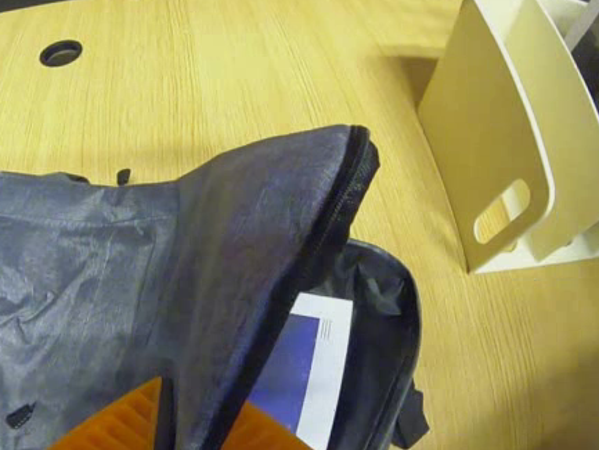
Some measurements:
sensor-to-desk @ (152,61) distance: 48.2 centimetres
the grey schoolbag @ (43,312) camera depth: 29.1 centimetres
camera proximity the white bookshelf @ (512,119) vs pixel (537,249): the white bookshelf @ (512,119)
